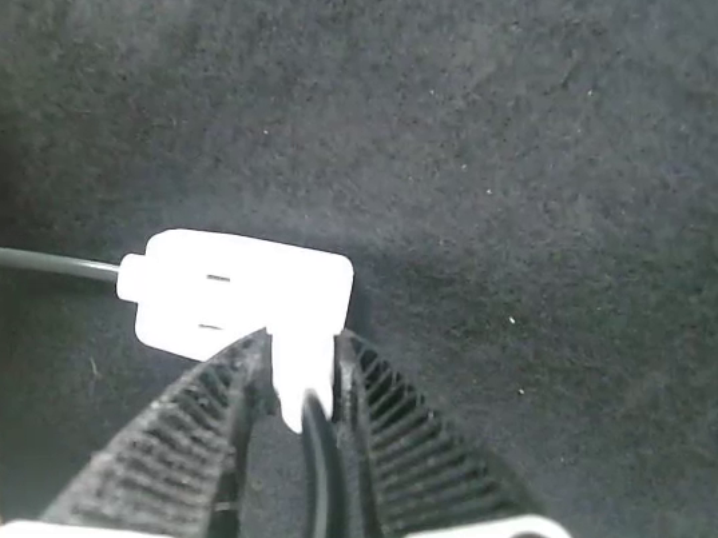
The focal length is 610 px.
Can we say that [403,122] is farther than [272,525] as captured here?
No

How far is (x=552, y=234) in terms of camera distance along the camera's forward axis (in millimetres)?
146

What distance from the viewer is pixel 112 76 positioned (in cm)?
14.5

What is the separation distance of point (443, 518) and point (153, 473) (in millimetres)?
41

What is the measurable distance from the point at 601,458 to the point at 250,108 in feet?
0.408

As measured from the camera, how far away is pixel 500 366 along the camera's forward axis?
0.507 feet

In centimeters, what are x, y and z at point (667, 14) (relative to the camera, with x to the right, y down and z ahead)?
(6.6, -5.5, 13.2)

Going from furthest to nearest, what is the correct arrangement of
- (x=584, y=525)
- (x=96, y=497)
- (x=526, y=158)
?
1. (x=584, y=525)
2. (x=526, y=158)
3. (x=96, y=497)

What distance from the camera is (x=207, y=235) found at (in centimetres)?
15.0

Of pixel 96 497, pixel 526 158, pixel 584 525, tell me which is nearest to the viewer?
pixel 96 497

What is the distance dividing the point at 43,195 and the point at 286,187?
64 mm

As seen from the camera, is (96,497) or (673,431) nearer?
(96,497)

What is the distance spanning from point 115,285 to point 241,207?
0.041 metres

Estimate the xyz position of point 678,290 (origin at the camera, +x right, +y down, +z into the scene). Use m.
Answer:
(0.075, 0.005, 0.146)

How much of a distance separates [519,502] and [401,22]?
0.103m

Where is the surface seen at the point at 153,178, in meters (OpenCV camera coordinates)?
(-0.051, -0.023, 0.151)

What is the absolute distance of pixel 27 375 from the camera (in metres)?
0.167

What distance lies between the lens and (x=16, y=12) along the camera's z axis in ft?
0.471

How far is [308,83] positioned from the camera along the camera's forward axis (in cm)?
14.2

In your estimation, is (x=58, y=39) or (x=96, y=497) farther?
(x=58, y=39)

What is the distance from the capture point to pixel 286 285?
0.452ft

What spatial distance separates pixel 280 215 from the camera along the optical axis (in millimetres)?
150
